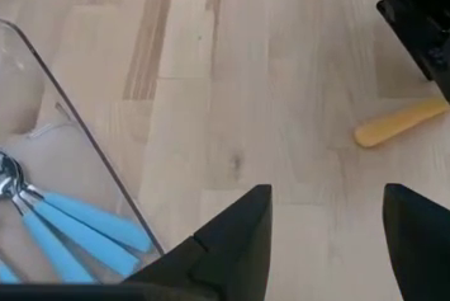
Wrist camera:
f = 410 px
tip-to-light-blue handle at column 114, row 226 offset	13.4 centimetres to the left, then 11.0 centimetres down, then 15.2 centimetres forward
lateral correction for the orange handle at column 384, row 127	right
